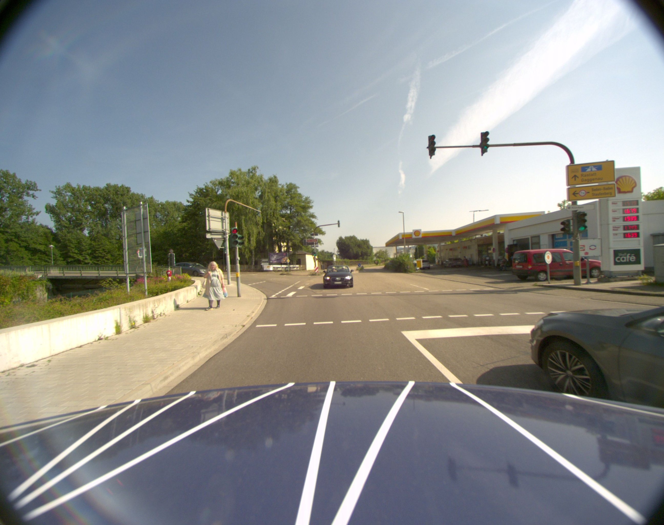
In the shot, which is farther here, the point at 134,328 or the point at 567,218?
the point at 567,218

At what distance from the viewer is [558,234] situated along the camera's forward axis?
1745 centimetres

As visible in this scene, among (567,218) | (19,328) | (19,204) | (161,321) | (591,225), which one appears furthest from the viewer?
(19,204)

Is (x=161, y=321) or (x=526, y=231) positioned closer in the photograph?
(x=161, y=321)

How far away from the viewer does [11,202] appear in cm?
6566

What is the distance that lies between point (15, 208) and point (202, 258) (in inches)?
2768

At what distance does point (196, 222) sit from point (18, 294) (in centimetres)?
3901

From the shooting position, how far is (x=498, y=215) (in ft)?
72.5

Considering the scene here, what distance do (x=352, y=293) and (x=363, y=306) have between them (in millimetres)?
3519

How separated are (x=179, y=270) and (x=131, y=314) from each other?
1776cm

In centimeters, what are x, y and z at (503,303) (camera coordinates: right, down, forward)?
(580, 132, 797)

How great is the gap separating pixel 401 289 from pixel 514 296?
188 inches

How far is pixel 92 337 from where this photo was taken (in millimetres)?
4597

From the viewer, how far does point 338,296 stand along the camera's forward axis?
10821 mm

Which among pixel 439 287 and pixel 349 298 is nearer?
pixel 349 298

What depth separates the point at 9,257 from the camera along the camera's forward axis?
6076 cm

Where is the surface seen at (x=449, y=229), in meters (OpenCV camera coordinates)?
(16.11, -4.97, 32.30)

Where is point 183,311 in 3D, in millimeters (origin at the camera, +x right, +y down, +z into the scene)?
(-5296, 1638, 8225)

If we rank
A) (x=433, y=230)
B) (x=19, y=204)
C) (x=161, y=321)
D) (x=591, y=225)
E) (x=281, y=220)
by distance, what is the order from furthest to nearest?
(x=19, y=204)
(x=281, y=220)
(x=433, y=230)
(x=591, y=225)
(x=161, y=321)

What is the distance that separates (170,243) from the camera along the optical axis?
1476 inches

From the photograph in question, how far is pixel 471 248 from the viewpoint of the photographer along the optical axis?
3495 centimetres

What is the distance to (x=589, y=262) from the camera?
12.7 meters

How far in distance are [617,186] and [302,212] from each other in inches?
1305
